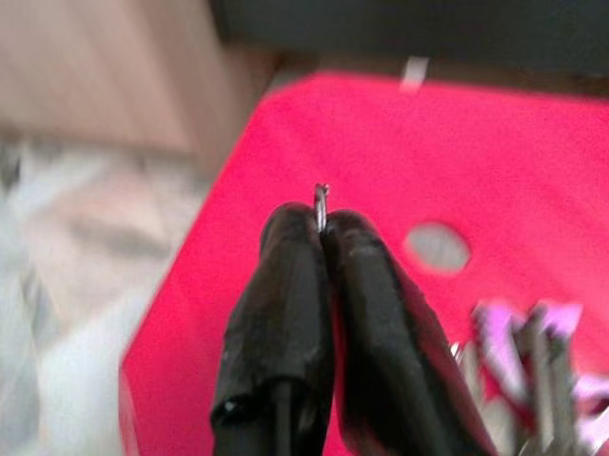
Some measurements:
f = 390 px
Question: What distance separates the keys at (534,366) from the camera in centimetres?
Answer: The keys at (534,366) sits about 13.7 cm away.

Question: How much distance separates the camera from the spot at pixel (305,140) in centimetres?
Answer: Approximately 23.3 cm.

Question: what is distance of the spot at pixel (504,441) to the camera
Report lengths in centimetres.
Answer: Close to 12.8 cm.

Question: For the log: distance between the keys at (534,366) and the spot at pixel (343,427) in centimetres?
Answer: Best guess: 10.3 cm.

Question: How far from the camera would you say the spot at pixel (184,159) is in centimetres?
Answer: Approximately 79.1 cm.

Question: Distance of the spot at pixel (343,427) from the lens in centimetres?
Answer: It's 6.8 cm away.

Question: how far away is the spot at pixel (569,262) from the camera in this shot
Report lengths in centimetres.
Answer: It's about 16.8 cm away.

